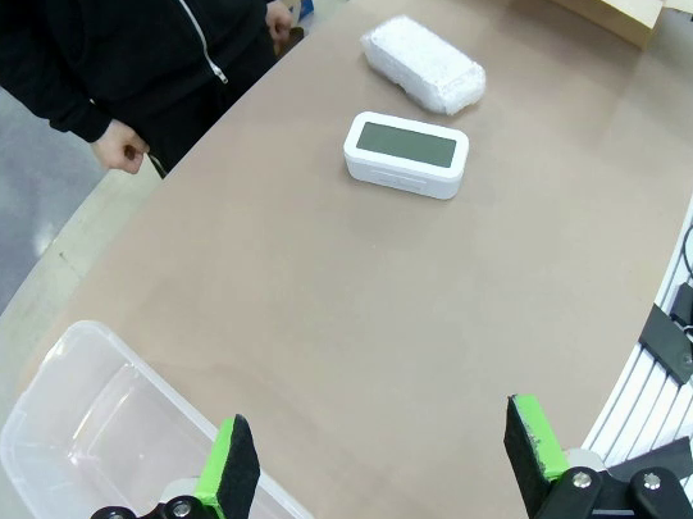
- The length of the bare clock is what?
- The maximum extent of the bare clock is roughly 135 millimetres.
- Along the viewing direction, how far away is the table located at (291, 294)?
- The image puts the table at a depth of 505 millimetres.
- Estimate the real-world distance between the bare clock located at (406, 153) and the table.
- The table lies at a distance from the bare clock of about 201 millimetres.
